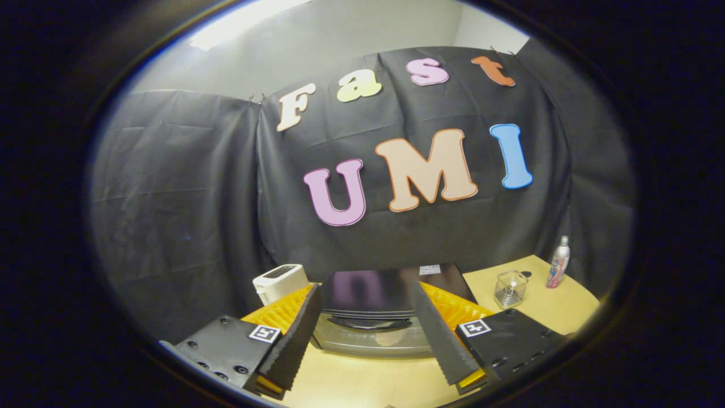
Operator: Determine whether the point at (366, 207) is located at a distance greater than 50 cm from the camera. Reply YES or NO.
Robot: YES.
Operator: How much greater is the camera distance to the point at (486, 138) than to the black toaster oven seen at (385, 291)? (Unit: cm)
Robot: Roughly 22.4 cm.
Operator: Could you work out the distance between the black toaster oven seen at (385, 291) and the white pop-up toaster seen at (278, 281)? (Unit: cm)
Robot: Roughly 39.3 cm.
